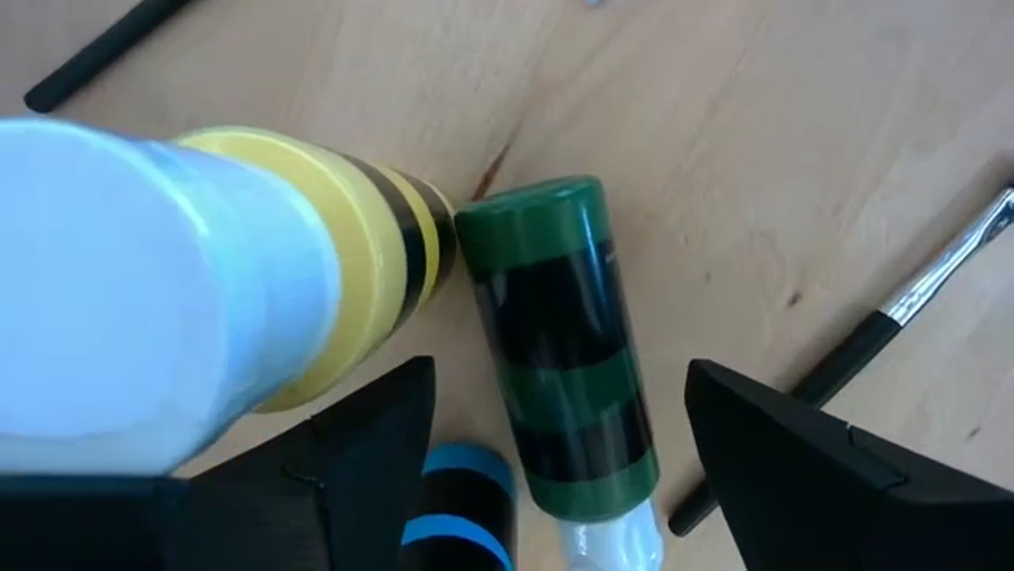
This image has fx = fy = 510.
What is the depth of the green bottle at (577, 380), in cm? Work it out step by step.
Actual size ~ 3.1 cm
Endpoints: (502, 396), (637, 368)
Size in the image = sqrt((637 - 502)**2 + (396 - 368)**2) = 138 px
Distance from the camera = focal length * actual size / size in the image = 510 * 3.1 / 138 = 11.5 cm
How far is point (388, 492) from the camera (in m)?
0.08
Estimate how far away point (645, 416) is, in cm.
11.9
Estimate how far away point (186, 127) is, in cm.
12.7
